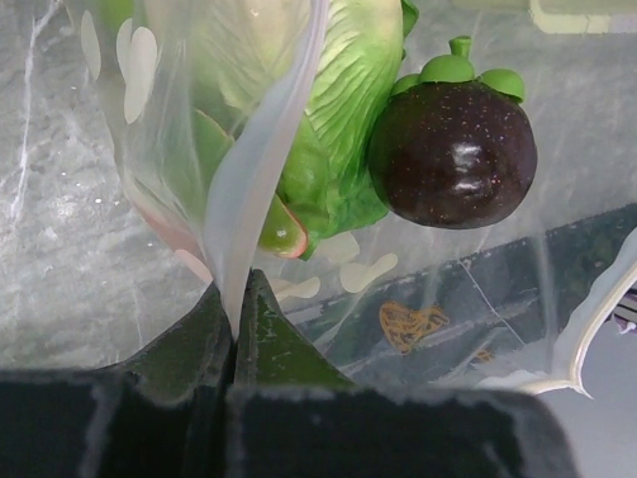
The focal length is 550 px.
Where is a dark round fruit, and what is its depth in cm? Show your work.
Position in the image: (450, 151)
Endpoints: (367, 155), (536, 155)
Apparent size = 536 − 367 = 169 px
Physical size ≈ 6.3 cm
Depth = focal length × physical size ÷ apparent size = 550 × 6.3 ÷ 169 = 20.5 cm
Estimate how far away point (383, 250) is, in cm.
42.9
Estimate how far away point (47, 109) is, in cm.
30.6
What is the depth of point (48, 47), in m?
0.296
